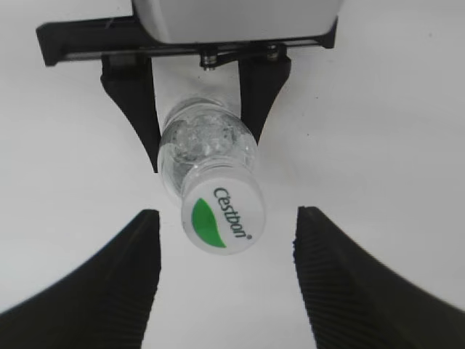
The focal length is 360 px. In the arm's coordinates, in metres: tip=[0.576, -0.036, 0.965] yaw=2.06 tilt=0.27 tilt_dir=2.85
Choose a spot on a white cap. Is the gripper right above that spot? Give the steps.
White cap: pixel (221, 214)
Going straight down, the gripper lands at: (225, 225)
Error right in the picture ≈ -0.001 m
Error up in the picture ≈ 0.004 m
Picture right, in the arm's axes = (cos(yaw), sin(yaw)) = (cos(2.06), sin(2.06)) = (-0.470, 0.883)
Picture up, in the arm's axes = (-sin(yaw), cos(yaw)) = (-0.883, -0.470)
Move = error right × picture right + error up × picture up = -0.001 × (-0.470, 0.883) + 0.004 × (-0.883, -0.470) = (-0.003, -0.003) m
Goal = tip + move = (0.576, -0.036) + (-0.003, -0.003) = (0.573, -0.039) m
Distance to move = √((-0.003)² + (-0.003)²) = 0.004 m
Lined up (within 0.02 m)? 0.004 < 0.02, so yes
